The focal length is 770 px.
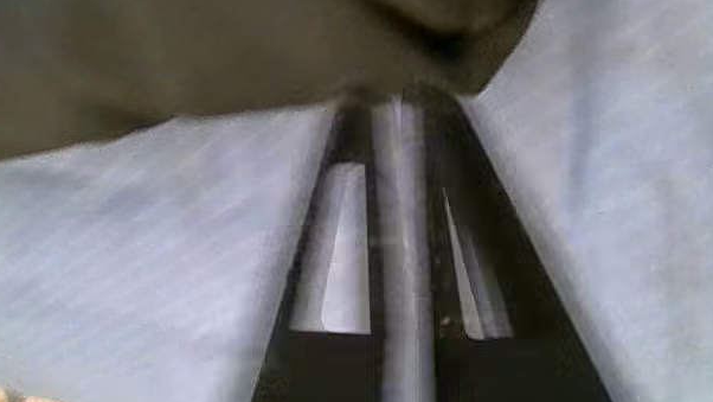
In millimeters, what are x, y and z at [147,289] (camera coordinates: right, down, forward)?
(-96, 40, 349)

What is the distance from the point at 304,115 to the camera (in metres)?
0.263

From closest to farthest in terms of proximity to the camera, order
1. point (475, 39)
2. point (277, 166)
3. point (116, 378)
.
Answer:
point (475, 39) < point (277, 166) < point (116, 378)

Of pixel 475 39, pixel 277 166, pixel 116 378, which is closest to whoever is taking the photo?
pixel 475 39

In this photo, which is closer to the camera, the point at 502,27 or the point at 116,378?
the point at 502,27

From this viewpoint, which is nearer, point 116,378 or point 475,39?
point 475,39

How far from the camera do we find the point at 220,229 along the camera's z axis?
309mm

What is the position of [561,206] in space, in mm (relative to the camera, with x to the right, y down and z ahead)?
(64, 1, 241)

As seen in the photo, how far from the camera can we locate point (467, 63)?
7.97 inches

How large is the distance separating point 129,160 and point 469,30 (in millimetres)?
180

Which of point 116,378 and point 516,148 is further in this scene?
point 116,378

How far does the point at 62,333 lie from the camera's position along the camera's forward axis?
0.398 m

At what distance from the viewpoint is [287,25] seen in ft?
0.618

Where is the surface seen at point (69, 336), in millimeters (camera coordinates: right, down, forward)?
(-149, 69, 396)

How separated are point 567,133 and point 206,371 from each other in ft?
0.684

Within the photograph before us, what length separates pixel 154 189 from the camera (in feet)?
1.050

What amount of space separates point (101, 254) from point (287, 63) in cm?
19.5

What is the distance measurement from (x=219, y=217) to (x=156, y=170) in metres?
0.035

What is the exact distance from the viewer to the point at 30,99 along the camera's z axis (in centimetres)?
22.6

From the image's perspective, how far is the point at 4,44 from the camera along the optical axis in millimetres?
216

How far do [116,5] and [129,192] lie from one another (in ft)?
0.477

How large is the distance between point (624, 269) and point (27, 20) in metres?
0.192

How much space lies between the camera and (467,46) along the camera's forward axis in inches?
7.86
